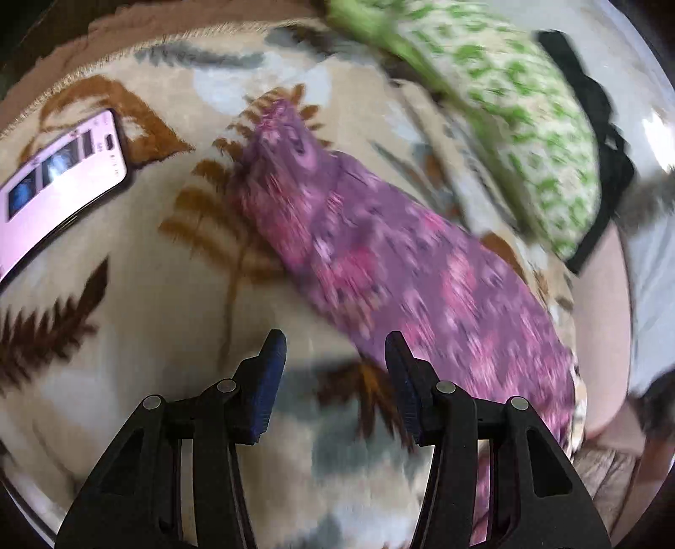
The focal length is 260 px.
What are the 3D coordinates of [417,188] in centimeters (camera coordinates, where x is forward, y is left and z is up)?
(21.3, -7.4, 7.8)

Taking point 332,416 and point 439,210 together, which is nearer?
point 332,416

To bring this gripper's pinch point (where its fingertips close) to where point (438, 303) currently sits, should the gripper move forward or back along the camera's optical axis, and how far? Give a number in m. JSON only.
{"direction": "forward", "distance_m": 0.049}

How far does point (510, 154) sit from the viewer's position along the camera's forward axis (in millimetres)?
242

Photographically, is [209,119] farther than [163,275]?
Yes

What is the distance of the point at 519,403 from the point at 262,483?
0.409 feet

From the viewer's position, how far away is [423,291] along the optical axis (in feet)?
0.567

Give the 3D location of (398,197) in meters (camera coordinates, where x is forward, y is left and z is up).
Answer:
(0.180, -0.047, 0.058)

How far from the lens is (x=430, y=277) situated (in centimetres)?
18.0

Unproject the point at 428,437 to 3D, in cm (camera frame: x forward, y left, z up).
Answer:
(6.3, -2.8, -4.8)

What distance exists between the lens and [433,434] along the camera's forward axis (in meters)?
0.063

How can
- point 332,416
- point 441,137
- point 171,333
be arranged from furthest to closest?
1. point 441,137
2. point 332,416
3. point 171,333

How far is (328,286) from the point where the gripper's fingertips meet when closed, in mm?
31

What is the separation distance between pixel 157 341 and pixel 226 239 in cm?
6.2

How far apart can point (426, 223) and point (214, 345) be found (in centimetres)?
16.9

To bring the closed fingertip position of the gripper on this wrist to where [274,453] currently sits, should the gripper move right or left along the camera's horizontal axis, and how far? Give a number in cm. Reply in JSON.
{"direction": "left", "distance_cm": 3.1}

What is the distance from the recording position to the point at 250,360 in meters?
0.092

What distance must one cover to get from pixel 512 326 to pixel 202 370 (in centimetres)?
28.2

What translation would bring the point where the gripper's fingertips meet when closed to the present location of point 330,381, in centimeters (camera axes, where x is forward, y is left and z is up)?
(0.7, 0.2, -2.4)

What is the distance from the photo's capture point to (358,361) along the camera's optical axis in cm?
14.9

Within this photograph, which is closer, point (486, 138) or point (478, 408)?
point (478, 408)

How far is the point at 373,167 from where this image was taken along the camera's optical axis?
7.59 inches

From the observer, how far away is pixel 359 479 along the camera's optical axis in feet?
0.367

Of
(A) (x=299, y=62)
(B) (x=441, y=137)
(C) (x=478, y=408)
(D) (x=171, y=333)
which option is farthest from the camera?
(B) (x=441, y=137)

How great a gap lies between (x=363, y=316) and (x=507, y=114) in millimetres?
285

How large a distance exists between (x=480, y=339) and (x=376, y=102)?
247 millimetres

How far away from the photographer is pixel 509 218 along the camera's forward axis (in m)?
0.279
